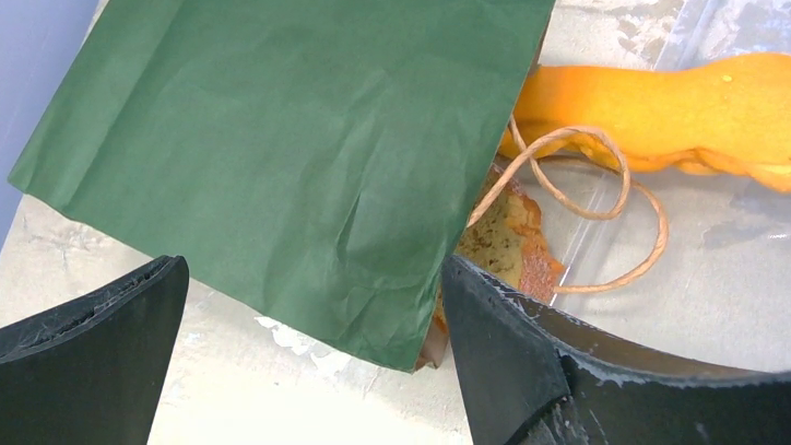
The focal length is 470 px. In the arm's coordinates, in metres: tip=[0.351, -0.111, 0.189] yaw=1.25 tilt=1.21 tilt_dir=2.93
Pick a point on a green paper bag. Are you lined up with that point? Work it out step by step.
Green paper bag: at (266, 139)
Going straight down, the gripper lands at: (357, 291)
Error right in the image ≈ -0.047 m
Error up in the image ≈ 0.079 m
Image right, in the arm's axes = (cos(yaw), sin(yaw)) = (cos(1.25), sin(1.25)) = (0.315, 0.949)
Image up, in the arm's axes = (-sin(yaw), cos(yaw)) = (-0.949, 0.315)
Move = error right · image right + error up · image up = -0.047 · (0.315, 0.949) + 0.079 · (-0.949, 0.315) = (-0.090, -0.020) m
Target = tip + move = (0.351, -0.111) + (-0.090, -0.020) = (0.261, -0.131) m
Length of the move = √((-0.090)² + (-0.020)²) = 0.092 m
Lined up (within 0.02 m)? 0.092 ≥ 0.02, so no
